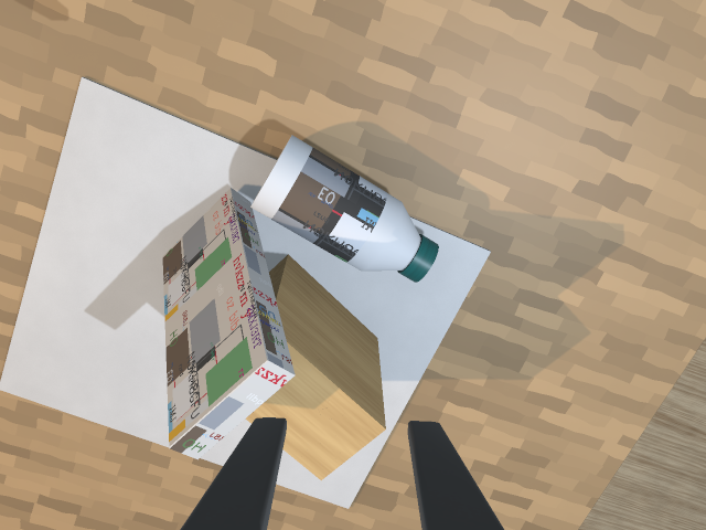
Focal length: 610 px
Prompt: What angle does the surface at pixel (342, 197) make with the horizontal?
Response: 34°

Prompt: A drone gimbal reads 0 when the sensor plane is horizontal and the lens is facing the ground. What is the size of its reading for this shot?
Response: 21°

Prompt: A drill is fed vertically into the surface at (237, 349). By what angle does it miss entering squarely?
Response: 69°

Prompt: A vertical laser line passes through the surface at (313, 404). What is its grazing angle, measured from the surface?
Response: 90°

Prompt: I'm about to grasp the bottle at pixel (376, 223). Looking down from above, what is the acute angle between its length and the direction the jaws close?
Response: 30°

